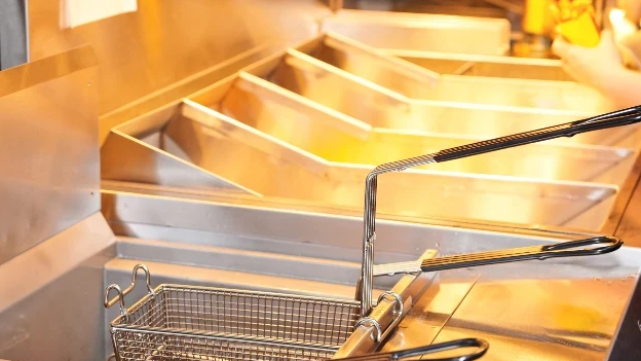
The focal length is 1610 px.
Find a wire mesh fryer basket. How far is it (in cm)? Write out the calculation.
Position in the image: (224, 332)
Edge pixels: (111, 332), (353, 328)
Size in pixels = sqrt((353 - 111)**2 + (332 - 328)**2) = 242 px
Physical size ~ 29.0 cm
Distance from the camera = focal length * physical size / size in pixels = 1610 * 29.0 / 242 = 192.9 cm
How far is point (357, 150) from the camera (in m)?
2.427
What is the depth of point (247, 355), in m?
1.912
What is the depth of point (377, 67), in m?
2.893
